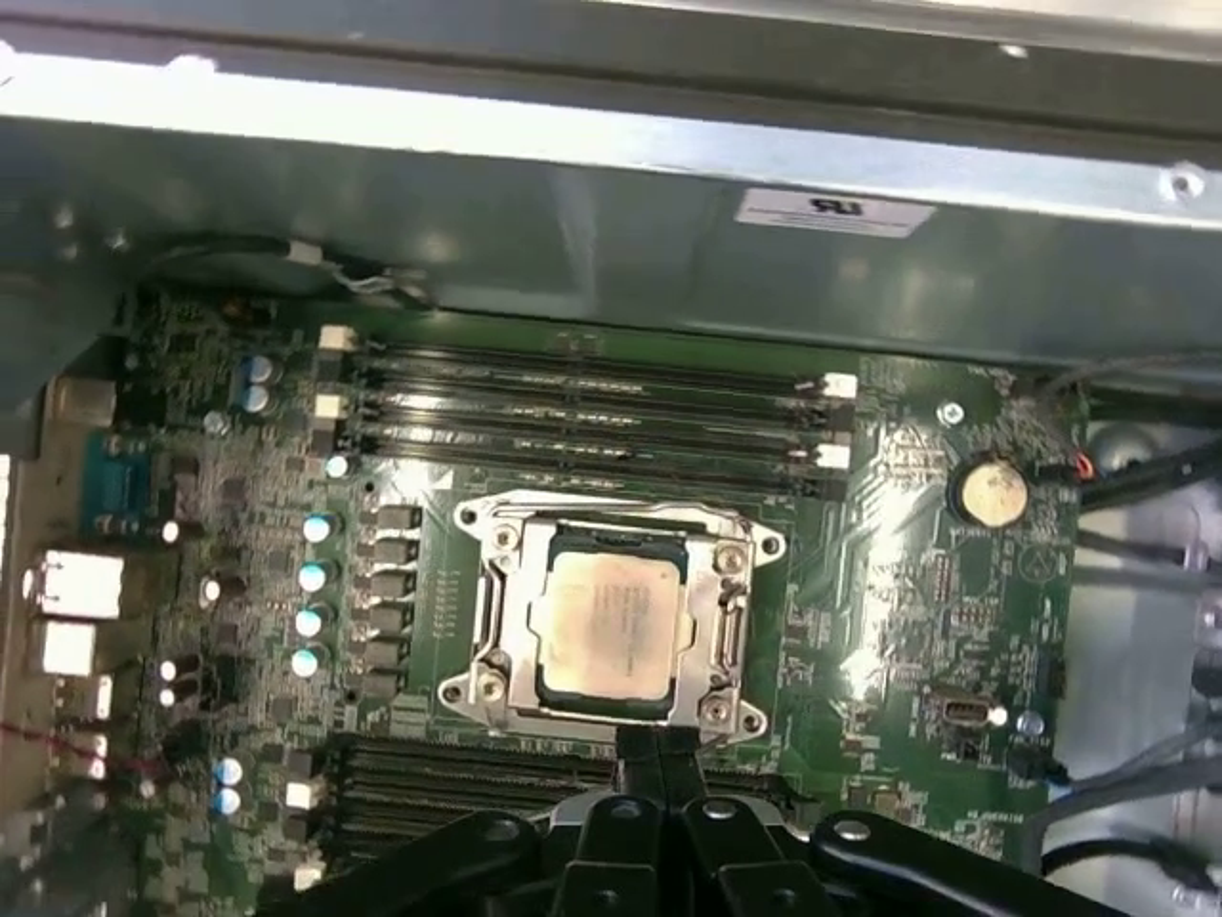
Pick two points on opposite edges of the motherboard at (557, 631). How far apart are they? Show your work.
True span ~ 30.0 cm
Edges: (40, 593), (1063, 669)
Span in the image = sqrt((1063 - 40)**2 + (669 - 593)**2) = 1026 px
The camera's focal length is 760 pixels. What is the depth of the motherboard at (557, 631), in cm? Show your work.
Depth = focal length * true span / span in the image = 760 * 30.0 / 1026 = 22.2 cm
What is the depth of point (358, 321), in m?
0.24
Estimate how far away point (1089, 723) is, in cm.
25.0
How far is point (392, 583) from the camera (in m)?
0.23
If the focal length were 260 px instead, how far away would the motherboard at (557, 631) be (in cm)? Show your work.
Depth = focal length * true span / span in the image = 260 * 30.0 / 1026 = 7.6 cm
